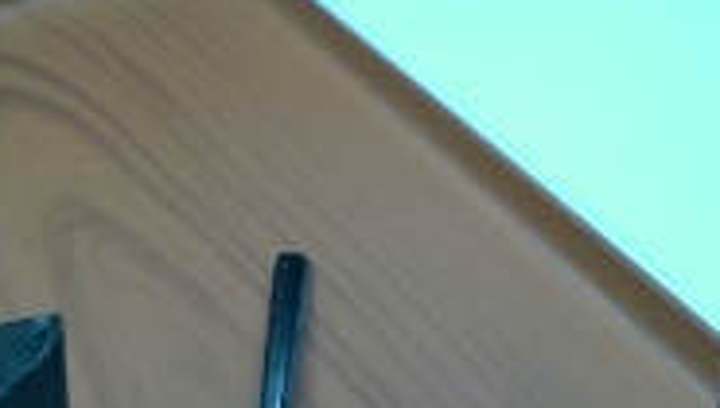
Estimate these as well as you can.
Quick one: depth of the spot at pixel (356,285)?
Estimated at 0.240 m.

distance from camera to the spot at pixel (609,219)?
Estimated at 0.268 m.

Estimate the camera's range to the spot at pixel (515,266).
Somewhere near 0.248 m.

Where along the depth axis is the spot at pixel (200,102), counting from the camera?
It's about 0.298 m away.

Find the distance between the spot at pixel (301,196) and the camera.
I'd estimate 0.265 m.

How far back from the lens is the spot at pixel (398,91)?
0.295 m.

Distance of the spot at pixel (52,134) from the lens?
Looks like 0.283 m.

